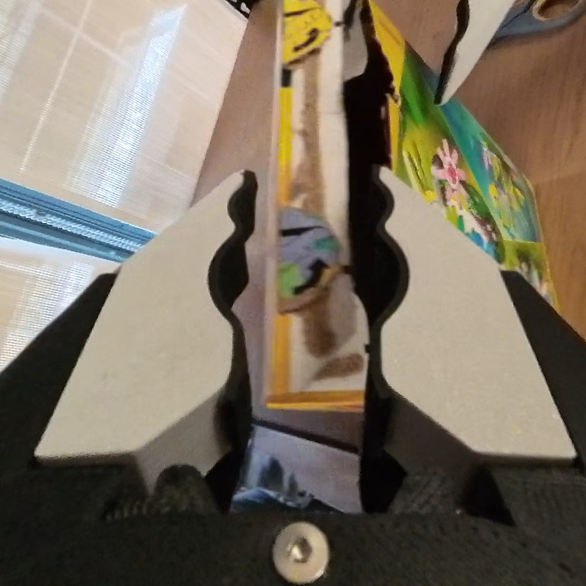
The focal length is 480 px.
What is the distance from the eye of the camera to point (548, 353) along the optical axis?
0.08 meters

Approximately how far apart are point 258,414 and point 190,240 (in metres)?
0.47

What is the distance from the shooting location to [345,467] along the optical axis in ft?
1.34

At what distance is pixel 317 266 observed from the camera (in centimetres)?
16.0

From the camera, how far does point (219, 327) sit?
3.33 inches

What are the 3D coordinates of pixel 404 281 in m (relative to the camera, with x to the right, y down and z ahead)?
(0.021, -0.003, 0.092)

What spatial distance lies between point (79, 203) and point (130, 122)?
0.431 feet

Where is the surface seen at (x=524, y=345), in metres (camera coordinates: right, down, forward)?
(0.038, 0.008, 0.079)

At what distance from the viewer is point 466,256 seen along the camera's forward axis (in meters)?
0.10

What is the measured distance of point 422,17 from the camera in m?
0.52

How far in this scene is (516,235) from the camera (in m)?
0.32

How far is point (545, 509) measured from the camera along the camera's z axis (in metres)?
0.06

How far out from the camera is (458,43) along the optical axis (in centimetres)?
21.0

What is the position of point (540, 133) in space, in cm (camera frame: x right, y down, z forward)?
(22.4, -14.6, 40.7)
